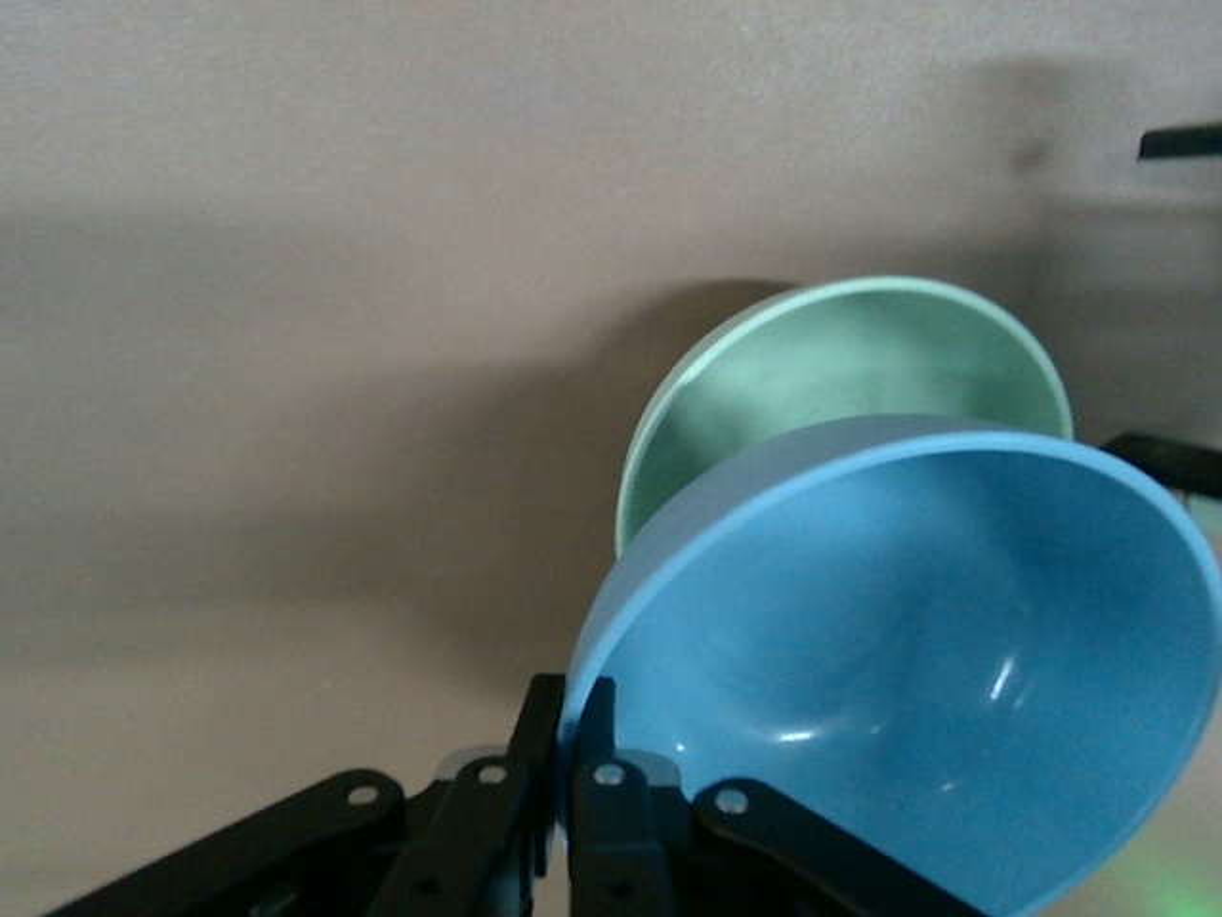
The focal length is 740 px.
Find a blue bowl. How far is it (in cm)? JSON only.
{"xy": [936, 625], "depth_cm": 18.4}
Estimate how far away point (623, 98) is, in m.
0.208
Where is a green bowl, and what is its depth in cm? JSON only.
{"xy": [871, 344], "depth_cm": 21.8}
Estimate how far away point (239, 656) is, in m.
0.262
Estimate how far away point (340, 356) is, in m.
0.226
